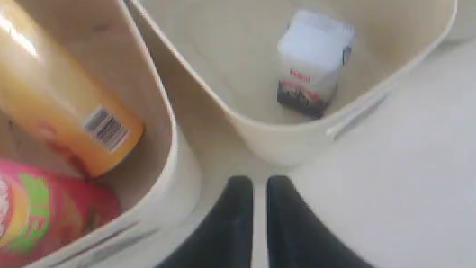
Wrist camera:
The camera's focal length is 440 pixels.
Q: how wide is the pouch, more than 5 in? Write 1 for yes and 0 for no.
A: 0
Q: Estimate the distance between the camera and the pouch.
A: 12.8 in
